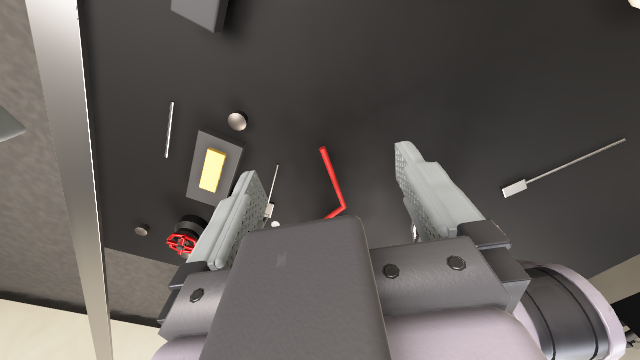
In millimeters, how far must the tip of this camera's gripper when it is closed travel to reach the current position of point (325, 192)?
477

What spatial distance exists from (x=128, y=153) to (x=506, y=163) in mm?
962

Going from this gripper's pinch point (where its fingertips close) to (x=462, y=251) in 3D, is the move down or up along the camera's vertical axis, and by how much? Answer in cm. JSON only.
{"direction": "down", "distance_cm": 2.5}

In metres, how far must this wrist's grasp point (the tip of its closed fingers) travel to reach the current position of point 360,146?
0.41

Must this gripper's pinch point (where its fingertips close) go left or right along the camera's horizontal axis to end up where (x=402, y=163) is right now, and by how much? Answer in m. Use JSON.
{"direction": "right", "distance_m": 0.044}

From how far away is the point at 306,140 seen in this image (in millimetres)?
544

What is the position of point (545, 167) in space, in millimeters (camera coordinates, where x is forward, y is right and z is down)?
(586, 588, -33)

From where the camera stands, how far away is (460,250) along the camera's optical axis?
0.213 feet

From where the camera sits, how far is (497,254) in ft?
0.24

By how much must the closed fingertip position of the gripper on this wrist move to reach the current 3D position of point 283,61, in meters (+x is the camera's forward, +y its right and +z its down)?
(0.289, -0.077, -0.231)

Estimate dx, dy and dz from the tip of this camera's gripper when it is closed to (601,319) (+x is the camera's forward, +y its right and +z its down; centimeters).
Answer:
(9.0, 30.6, 15.8)

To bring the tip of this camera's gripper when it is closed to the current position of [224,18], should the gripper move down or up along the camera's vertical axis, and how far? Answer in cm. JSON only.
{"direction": "up", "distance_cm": 27.4}

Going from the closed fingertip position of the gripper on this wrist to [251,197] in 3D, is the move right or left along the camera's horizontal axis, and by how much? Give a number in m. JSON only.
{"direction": "left", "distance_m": 0.047}

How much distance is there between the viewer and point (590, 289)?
0.26m

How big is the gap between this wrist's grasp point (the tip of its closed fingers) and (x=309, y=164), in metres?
0.43

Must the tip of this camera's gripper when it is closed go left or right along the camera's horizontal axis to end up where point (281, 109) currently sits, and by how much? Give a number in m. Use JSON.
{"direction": "left", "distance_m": 0.090}

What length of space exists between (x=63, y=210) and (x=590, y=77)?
269.3 cm

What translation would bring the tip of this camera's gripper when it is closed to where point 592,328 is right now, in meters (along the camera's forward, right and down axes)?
(0.090, 0.297, 0.168)

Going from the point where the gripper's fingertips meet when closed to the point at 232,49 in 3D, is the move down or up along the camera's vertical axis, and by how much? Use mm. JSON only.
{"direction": "up", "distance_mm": 248}

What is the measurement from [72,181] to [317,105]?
26.70 inches
